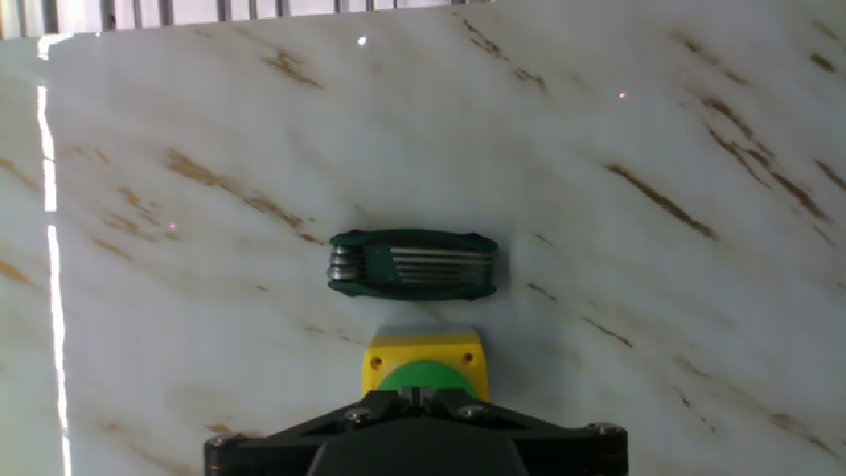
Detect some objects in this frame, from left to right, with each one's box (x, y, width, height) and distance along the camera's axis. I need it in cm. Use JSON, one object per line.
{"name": "green hex key set", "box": [327, 229, 170, 72], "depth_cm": 39.4}
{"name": "yellow box with green button", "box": [362, 324, 127, 77], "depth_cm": 35.1}

